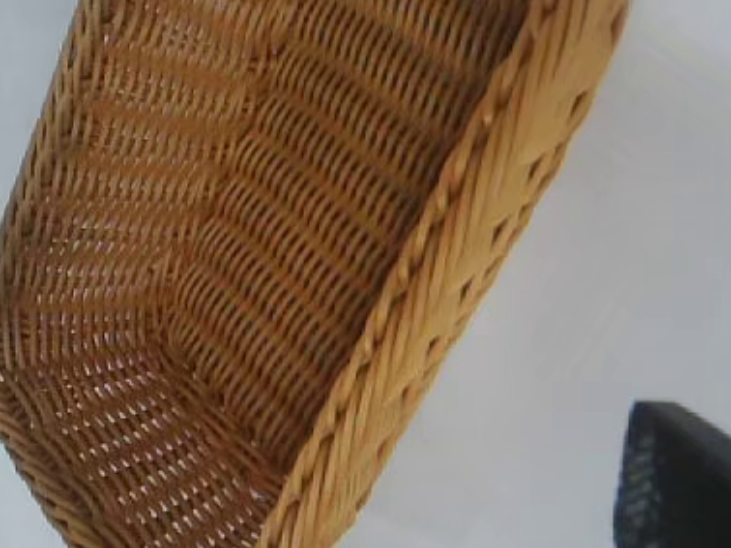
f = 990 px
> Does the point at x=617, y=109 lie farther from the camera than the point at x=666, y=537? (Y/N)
Y
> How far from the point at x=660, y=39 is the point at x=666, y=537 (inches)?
around 8.5 in
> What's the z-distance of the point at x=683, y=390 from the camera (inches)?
around 11.6 in
